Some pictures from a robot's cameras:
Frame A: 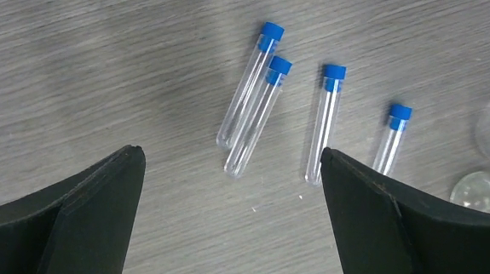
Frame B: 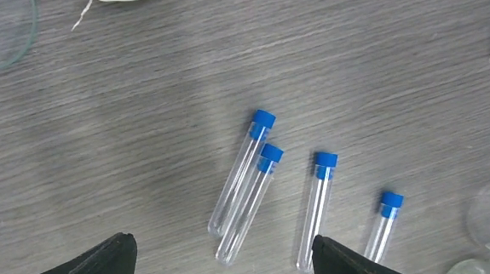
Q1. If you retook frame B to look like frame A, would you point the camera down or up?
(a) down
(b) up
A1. (a)

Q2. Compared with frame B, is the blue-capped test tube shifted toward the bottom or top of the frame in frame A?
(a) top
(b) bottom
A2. (a)

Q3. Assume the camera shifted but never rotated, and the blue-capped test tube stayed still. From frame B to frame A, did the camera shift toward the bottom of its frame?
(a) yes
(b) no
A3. (a)

